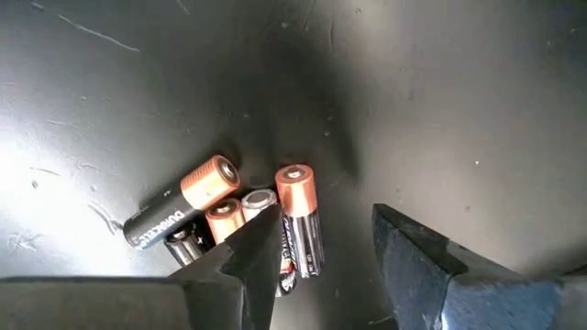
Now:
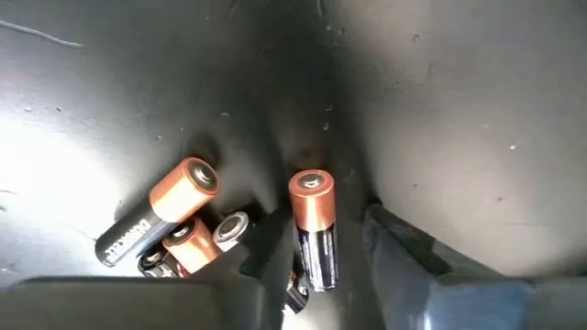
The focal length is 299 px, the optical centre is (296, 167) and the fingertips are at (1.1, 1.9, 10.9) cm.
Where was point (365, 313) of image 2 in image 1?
[348, 306]
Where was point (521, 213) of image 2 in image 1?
[483, 222]
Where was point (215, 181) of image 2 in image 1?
[236, 175]
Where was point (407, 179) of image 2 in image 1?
[391, 184]
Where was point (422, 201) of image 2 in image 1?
[404, 205]
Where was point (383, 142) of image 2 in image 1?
[371, 151]
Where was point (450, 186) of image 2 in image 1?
[426, 193]
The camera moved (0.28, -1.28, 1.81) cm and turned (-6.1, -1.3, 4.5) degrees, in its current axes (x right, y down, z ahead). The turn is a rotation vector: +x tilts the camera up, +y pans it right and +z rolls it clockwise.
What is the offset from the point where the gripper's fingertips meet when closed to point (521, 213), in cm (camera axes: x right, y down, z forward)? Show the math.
Same point in image 1: (483, 222)
Lens distortion: small
With the camera's turn undone = (483, 222) rotated by (6.1, 1.3, -4.5) degrees = (493, 175)
Shift in y = 175 − 213 = -38 px
Pixels from centre = 175 − 167 = 8 px
Depth = (focal length × move down − pixels from centre × move ahead) / shift = (299 × (-1.28) − 8 × 1.81) / (-38) = (-382.72 − 14.48) / (-38) = -397.2 / (-38) = 10.5 cm
Right of the camera = (x − centre x) × depth / focal length = (521 − 296) × 10.5 / 299 = 7.9 cm
Down from the camera = (y − centre y) × depth / focal length = (213 − 167) × 10.5 / 299 = 1.6 cm
From the fingertips = (right, down, depth) − fingertips = (7.9, 1.6, 10.5) − (1.1, 1.9, 10.9) = (6.8, -0.3, -0.4) cm
Would the fingertips close on that exact spot? no
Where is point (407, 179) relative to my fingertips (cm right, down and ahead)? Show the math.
Same point in image 1: (391, 184)
Lens distortion: small
With the camera's turn undone = (391, 184) rotated by (6.1, 1.3, -4.5) degrees = (398, 144)
Shift in y = 144 − 179 = -35 px
Pixels from centre = 144 − 167 = -23 px
Depth = (focal length × move down − pixels from centre × move ahead) / shift = (299 × (-1.28) − (-23) × 1.81) / (-35) = (-382.72 − (-41.63)) / (-35) = -341.09 / (-35) = 9.7 cm
Right of the camera = (x − centre x) × depth / focal length = (407 − 296) × 9.7 / 299 = 3.6 cm
Down from the camera = (y − centre y) × depth / focal length = (179 − 167) × 9.7 / 299 = 0.4 cm
From the fingertips = (right, down, depth) − fingertips = (3.6, 0.4, 9.7) − (1.1, 1.9, 10.9) = (2.5, -1.5, -1.2) cm
Would the fingertips close on that exact spot? no
